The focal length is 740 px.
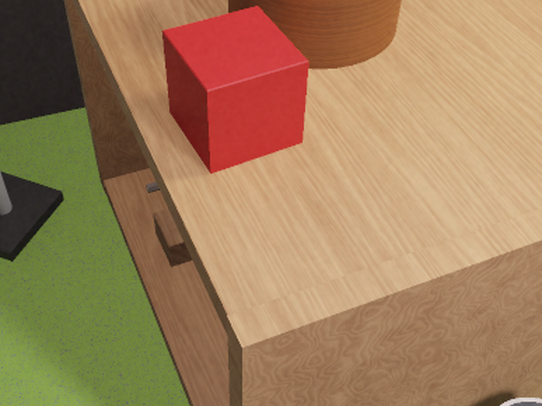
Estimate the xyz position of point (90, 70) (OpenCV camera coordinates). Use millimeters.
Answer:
(-146, -107, 601)

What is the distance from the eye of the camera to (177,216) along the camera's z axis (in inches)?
14.77

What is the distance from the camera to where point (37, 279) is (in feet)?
2.070

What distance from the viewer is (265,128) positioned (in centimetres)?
38.2

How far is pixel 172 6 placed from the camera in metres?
0.494

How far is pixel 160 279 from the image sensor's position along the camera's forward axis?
612mm

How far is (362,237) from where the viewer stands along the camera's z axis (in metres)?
0.360

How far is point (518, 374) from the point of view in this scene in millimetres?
485

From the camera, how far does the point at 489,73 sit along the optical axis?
454 millimetres

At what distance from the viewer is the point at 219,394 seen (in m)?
0.542

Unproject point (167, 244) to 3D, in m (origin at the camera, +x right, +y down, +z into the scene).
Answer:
(-0.085, 0.034, 0.604)
